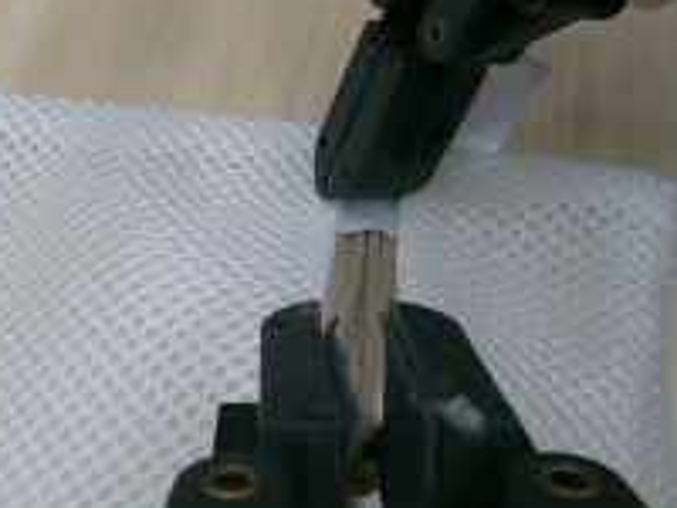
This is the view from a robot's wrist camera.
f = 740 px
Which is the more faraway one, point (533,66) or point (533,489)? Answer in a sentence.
My answer is point (533,66).
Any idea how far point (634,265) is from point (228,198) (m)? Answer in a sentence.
They're about 0.091 metres apart.
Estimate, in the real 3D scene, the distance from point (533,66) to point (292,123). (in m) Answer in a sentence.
The distance is about 0.059 metres.
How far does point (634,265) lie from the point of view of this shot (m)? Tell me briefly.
Roughly 0.163 metres from the viewpoint.
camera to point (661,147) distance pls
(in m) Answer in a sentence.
That's 0.200 metres.
